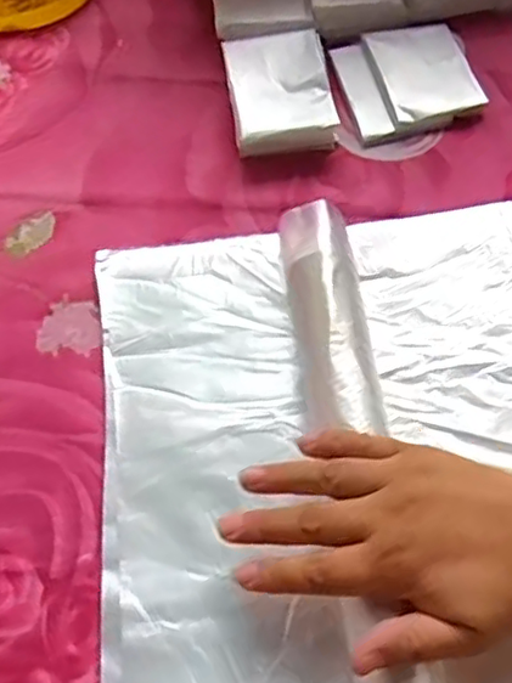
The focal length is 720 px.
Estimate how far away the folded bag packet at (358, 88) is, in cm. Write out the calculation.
Endpoints: (343, 46), (381, 142)
Actual size: about 7.0 cm
Size in pixels = sqrt((381 - 343)^2 + (142 - 46)^2) = 103 px
Distance from the camera = focal length * actual size / size in pixels = 720 * 7.0 / 103 = 48.9 cm
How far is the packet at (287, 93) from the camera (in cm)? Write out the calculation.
Endpoints: (272, 35), (291, 152)
Actual size: about 7.9 cm
Size in pixels = sqrt((291 - 272)^2 + (152 - 35)^2) = 119 px
Distance from the camera = focal length * actual size / size in pixels = 720 * 7.9 / 119 = 47.8 cm
